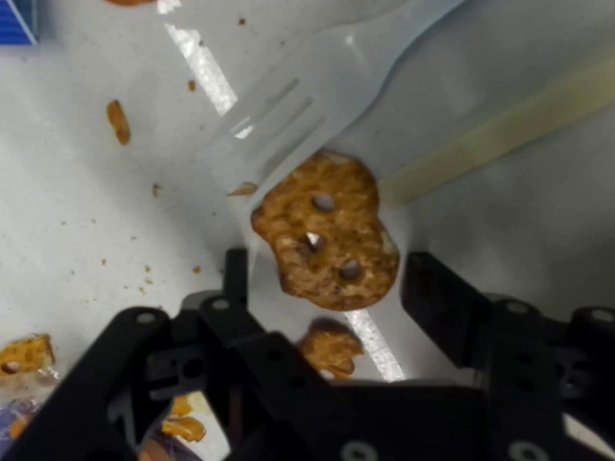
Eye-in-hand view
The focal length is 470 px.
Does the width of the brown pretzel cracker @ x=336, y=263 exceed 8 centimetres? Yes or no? No
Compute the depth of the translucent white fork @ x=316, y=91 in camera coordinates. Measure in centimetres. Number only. 14.0
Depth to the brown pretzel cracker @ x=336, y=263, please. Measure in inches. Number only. 6.3
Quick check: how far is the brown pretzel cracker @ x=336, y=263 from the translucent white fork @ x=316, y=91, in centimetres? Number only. 5.7
